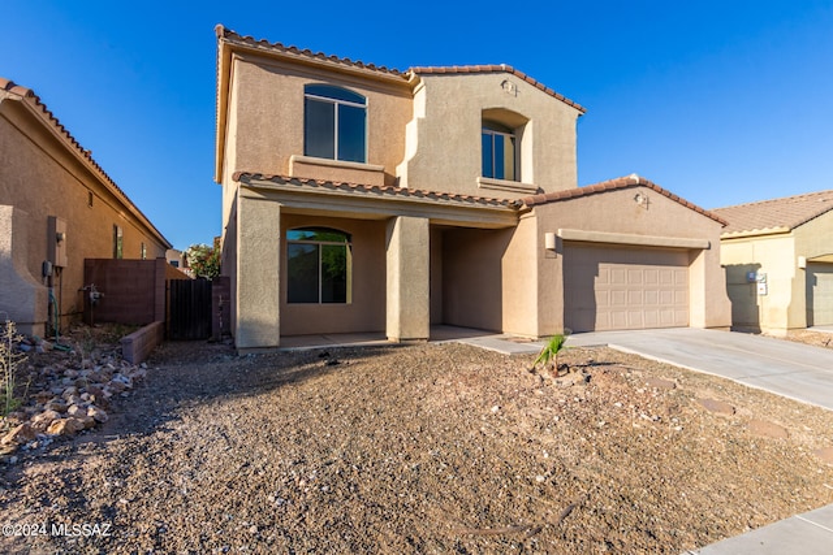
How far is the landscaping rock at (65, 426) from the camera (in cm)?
418.8
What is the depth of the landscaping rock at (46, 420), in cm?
423.0
